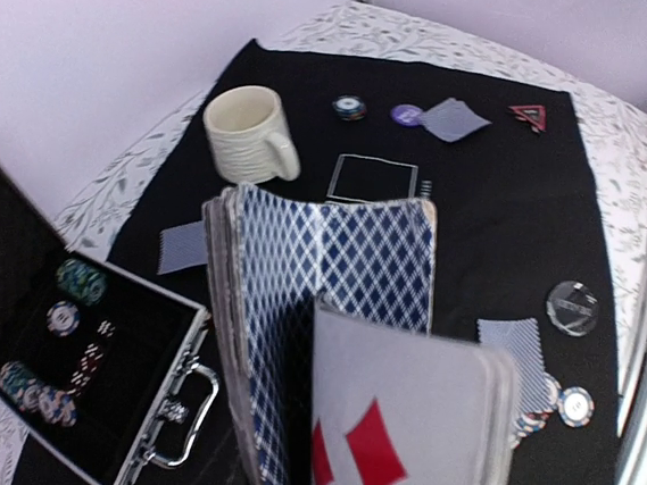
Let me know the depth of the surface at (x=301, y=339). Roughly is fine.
approx. 3 inches
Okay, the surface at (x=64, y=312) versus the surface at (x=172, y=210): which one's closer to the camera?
the surface at (x=64, y=312)
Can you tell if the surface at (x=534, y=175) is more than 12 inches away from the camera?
yes
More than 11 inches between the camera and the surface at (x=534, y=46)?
yes
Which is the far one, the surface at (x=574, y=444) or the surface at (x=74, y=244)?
the surface at (x=74, y=244)
